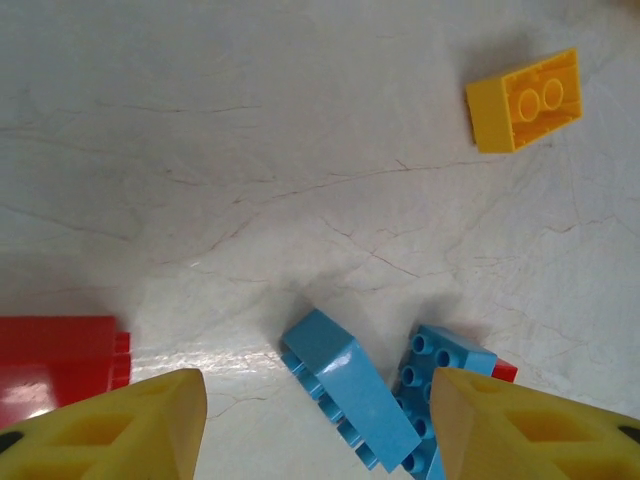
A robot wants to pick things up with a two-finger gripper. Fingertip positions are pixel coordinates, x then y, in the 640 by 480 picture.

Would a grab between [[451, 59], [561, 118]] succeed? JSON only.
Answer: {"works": true}

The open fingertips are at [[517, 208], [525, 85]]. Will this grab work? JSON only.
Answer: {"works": false, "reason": "finger_hits_object"}

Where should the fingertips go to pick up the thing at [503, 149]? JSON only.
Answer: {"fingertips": [[499, 42], [517, 159]]}

